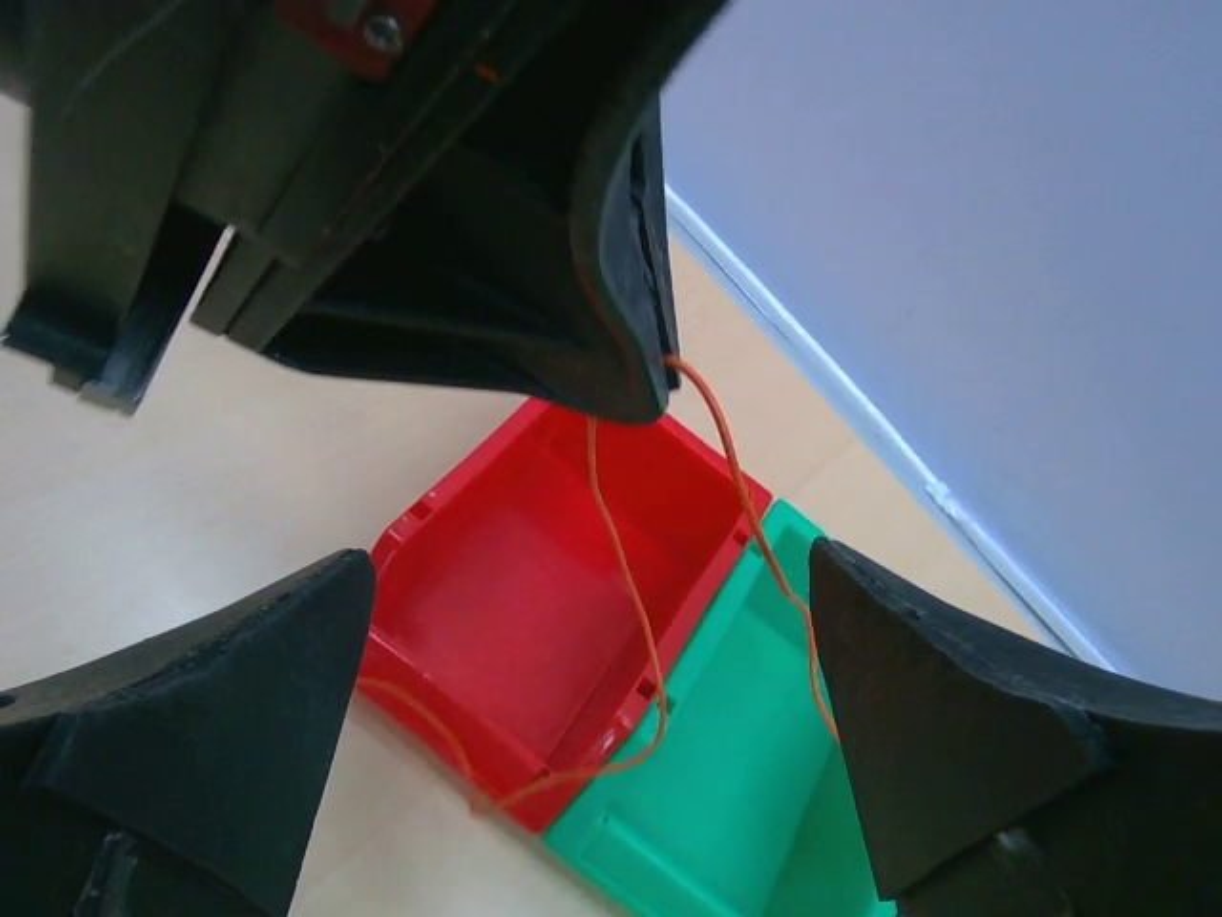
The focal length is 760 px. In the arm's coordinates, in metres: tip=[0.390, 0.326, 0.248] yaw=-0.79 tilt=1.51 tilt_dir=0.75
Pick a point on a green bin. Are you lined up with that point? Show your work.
Green bin: at (736, 822)
Spot straight below the gripper: (416, 798)
Offset right in the image ~ 0.148 m
Offset up in the image ~ -0.001 m
Image right, in the arm's axes = (cos(yaw), sin(yaw)) = (cos(-0.79), sin(-0.79)) = (0.704, -0.710)
Image up, in the arm's axes = (-sin(yaw), cos(yaw)) = (0.710, 0.704)
Move = offset right * image right + offset up * image up = 0.148 * (0.704, -0.710) + (-0.001) * (0.710, 0.704) = (0.103, -0.106) m
Target = tip + move = (0.390, 0.326) + (0.103, -0.106) = (0.493, 0.220) m
Length of the move = sqrt(0.103**2 + (-0.106)**2) = 0.148 m
Lined up (within 0.02 m)? 0.148 >= 0.02, so no
